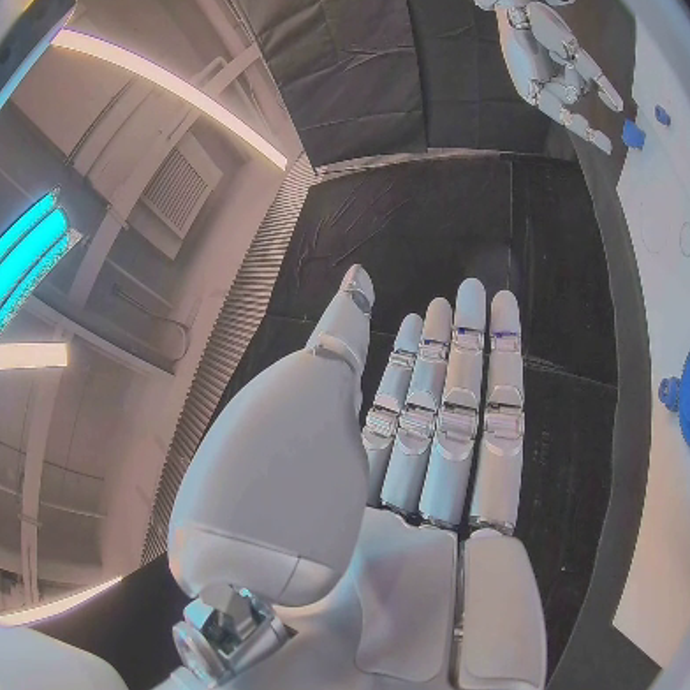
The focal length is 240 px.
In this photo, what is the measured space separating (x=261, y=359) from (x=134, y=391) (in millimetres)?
1091

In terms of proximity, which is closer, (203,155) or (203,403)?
(203,403)

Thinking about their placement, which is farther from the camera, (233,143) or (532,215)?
(233,143)

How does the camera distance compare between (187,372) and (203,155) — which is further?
(203,155)

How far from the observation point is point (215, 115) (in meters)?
1.17

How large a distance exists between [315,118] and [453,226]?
890mm

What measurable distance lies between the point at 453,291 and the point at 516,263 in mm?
240

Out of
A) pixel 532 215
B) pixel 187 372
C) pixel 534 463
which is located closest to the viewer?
pixel 534 463

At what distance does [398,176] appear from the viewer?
3.609ft

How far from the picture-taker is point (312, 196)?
1.41m

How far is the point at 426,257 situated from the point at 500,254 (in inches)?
10.68

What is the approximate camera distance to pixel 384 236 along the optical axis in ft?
3.25

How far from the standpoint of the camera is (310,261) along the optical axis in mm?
1172

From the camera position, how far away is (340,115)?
1.06 metres

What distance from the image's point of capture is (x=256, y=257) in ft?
5.01

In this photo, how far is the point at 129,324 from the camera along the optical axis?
1334 mm

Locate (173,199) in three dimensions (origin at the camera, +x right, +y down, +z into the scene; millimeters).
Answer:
(-1418, -1009, 1565)

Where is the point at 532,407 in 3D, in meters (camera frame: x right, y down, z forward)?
(0.516, 0.127, 0.532)

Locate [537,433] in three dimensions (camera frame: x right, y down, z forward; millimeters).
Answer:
(517, 179, 501)

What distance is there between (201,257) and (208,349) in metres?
0.78

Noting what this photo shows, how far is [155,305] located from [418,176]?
1.93m

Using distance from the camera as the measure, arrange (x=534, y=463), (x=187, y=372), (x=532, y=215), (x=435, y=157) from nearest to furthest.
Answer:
1. (x=534, y=463)
2. (x=532, y=215)
3. (x=435, y=157)
4. (x=187, y=372)

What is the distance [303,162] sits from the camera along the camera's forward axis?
1.78 metres
